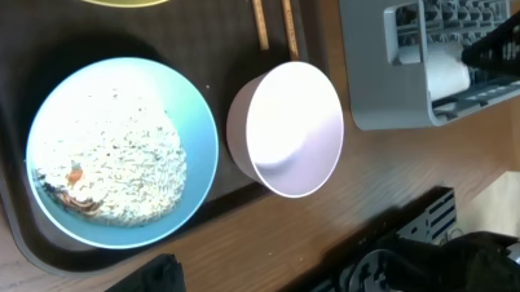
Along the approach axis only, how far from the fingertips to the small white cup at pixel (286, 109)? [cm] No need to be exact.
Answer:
30 centimeters
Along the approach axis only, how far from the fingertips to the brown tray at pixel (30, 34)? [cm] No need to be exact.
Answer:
19 centimeters
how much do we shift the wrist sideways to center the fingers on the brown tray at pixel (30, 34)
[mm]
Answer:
182 millimeters to the left
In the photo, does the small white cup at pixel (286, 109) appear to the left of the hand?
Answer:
Yes
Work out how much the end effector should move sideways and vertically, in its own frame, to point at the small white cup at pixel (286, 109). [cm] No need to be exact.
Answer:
4 centimeters to the left, 9 centimeters down
